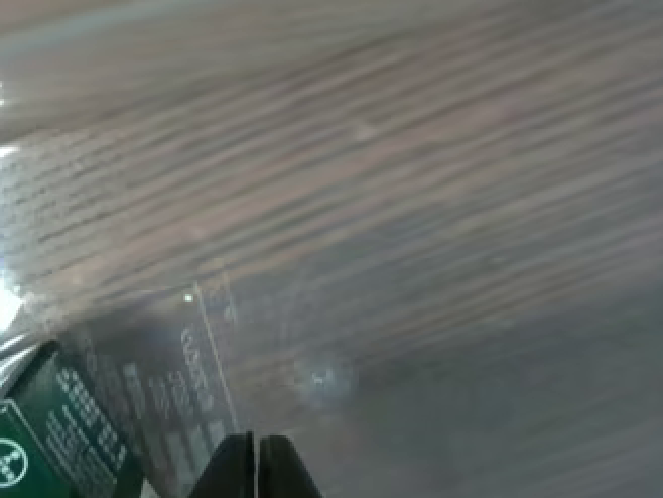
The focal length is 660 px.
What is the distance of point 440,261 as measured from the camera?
4.73 inches

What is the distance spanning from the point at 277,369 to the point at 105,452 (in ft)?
0.111

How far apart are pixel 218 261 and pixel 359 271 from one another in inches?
1.00

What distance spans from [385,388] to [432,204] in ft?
0.116

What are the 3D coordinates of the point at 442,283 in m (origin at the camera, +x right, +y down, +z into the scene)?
(0.020, 0.006, 0.121)

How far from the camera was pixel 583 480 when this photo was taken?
0.133 meters

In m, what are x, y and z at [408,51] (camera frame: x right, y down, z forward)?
(0.013, -0.033, 0.112)

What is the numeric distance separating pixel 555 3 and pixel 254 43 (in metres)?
0.050

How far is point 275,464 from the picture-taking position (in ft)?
0.267

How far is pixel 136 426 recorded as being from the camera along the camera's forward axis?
0.404ft

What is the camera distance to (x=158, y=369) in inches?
4.76

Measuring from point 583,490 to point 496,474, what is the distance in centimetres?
1.7

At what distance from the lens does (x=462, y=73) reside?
113mm

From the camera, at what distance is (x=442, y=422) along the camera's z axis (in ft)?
0.419

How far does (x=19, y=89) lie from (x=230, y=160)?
0.039 m

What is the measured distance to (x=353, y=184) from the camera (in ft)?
0.380

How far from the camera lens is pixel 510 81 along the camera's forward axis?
0.114 metres

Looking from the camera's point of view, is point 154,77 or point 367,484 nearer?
point 154,77

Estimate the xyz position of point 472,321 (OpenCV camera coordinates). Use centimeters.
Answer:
(2.5, 1.3, 12.3)
